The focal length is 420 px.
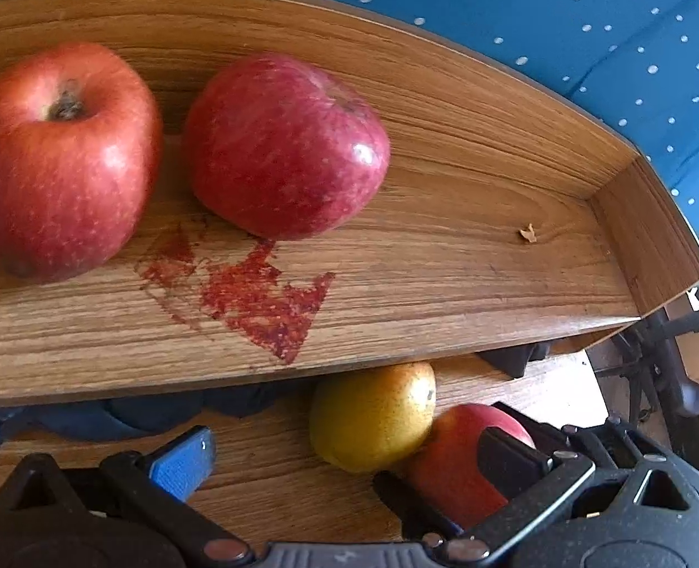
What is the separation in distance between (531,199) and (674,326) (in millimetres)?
1273

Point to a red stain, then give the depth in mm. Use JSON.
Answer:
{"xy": [254, 295], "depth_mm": 137}

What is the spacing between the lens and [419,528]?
145 mm

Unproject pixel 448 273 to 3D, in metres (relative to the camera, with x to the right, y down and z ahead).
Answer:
(0.044, -0.005, 0.182)

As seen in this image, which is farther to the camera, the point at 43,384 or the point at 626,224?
the point at 626,224

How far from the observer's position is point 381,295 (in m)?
0.160

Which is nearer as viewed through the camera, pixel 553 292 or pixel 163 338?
pixel 163 338

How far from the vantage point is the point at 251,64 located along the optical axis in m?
0.111

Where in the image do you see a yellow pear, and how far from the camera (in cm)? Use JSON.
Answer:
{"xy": [370, 417], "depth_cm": 15.6}

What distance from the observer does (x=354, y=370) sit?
162 millimetres

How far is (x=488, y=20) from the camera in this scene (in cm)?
15.0

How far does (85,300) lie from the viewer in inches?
4.34

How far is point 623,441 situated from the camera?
156 mm

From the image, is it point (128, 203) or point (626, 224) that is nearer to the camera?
point (128, 203)

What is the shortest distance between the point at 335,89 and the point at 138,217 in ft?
0.246

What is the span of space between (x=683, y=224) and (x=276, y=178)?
284 millimetres

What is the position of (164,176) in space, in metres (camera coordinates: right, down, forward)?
(-0.070, -0.043, 0.143)

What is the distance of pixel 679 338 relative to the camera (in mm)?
1071

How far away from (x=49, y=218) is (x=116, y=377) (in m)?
0.051
